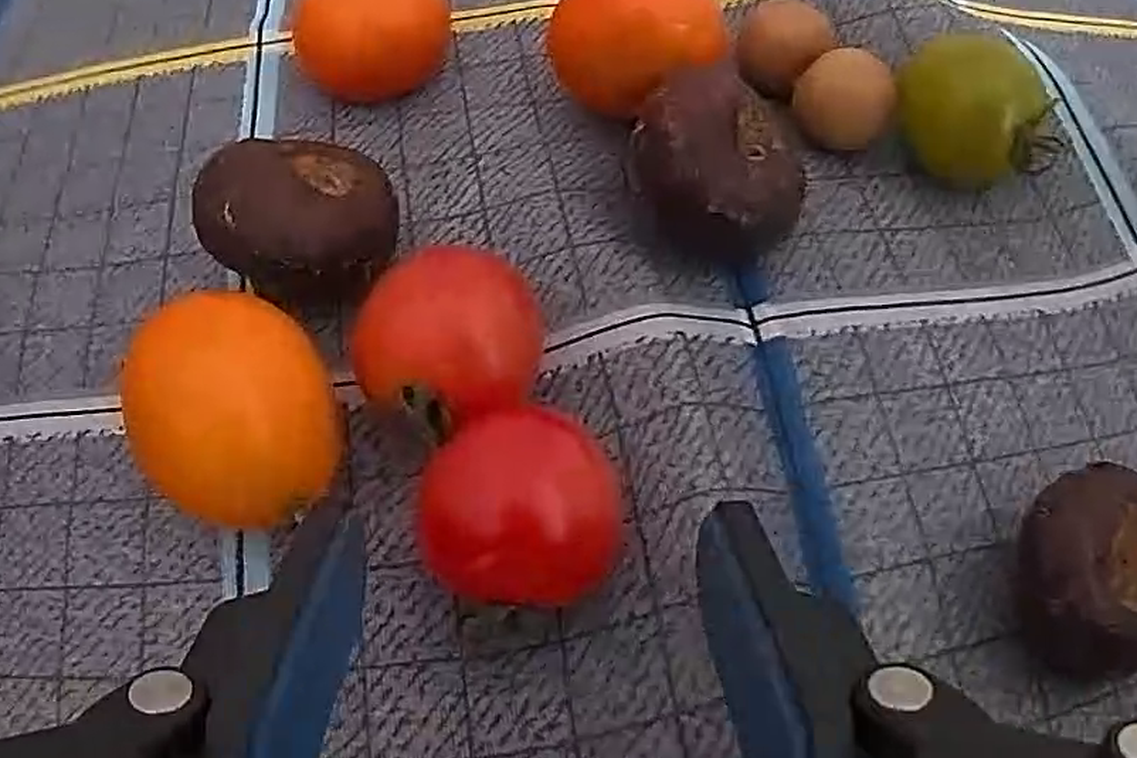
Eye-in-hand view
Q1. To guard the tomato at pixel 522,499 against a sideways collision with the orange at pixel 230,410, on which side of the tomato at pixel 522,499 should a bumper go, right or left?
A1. left

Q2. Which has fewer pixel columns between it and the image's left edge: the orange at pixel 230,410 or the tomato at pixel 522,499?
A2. the orange

